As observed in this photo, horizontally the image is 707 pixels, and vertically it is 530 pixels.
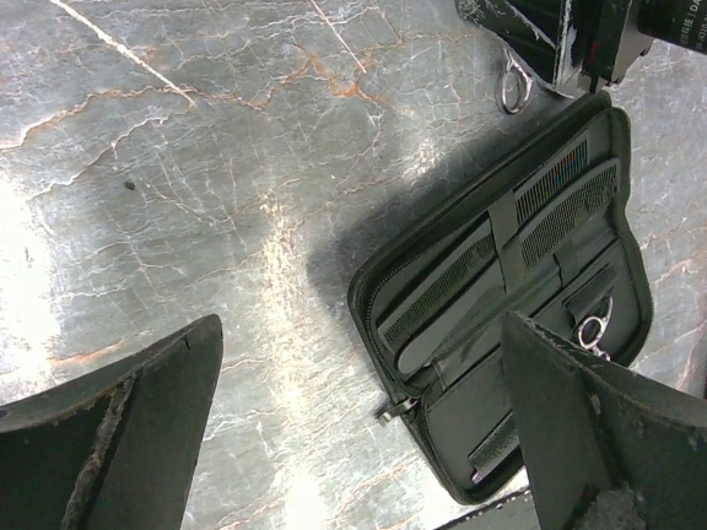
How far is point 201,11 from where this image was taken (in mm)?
214

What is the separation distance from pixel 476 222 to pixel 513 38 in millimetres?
98

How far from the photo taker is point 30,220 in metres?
0.202

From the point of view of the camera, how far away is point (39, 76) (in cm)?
19.4

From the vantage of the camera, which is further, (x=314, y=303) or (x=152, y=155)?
(x=314, y=303)

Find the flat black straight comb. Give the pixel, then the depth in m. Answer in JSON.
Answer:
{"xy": [440, 291], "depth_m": 0.272}

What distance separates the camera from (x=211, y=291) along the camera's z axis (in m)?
0.240

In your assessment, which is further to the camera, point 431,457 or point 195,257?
point 431,457

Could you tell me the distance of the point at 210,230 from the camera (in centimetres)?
23.4

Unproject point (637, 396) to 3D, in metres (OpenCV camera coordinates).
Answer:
(0.051, 0.024, 0.084)

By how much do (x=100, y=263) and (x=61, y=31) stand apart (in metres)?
0.095

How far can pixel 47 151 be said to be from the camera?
0.654 ft

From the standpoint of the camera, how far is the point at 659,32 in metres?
0.183

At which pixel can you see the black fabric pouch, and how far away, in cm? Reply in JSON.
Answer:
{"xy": [452, 425], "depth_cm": 31.8}

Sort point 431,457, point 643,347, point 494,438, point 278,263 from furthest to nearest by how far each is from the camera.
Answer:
1. point 643,347
2. point 494,438
3. point 431,457
4. point 278,263

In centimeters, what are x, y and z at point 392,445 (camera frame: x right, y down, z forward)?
(2.5, 11.6, 30.8)

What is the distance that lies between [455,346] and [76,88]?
0.789 feet

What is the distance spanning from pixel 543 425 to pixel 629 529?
3.7 cm

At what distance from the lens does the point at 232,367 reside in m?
0.252
